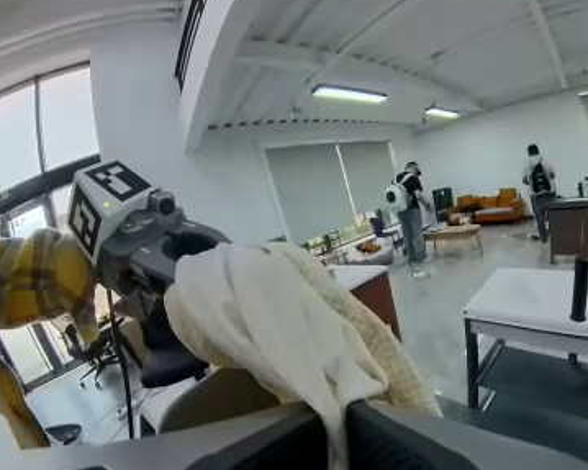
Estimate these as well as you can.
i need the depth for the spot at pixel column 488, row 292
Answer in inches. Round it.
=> 27 in
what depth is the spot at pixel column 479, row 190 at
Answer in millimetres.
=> 4727 mm
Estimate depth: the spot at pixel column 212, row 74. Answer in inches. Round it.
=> 81 in
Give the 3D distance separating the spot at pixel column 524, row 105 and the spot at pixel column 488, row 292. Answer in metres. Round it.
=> 5.47 m
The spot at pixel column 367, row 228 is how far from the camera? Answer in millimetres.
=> 5187 mm
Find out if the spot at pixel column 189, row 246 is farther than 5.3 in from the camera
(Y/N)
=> Y
